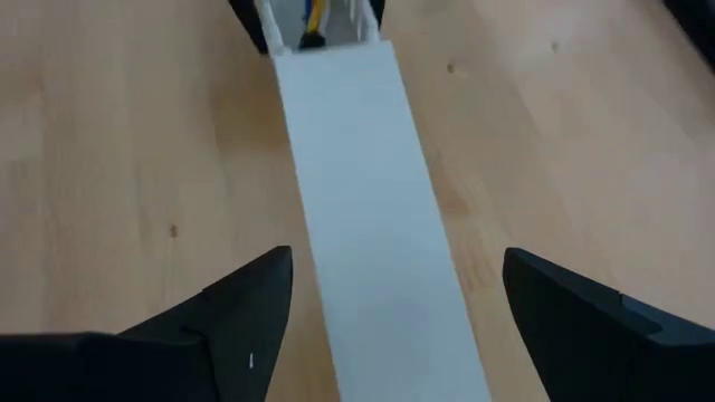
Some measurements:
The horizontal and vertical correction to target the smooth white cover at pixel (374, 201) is 0.5 centimeters to the left and 0.8 centimeters up.
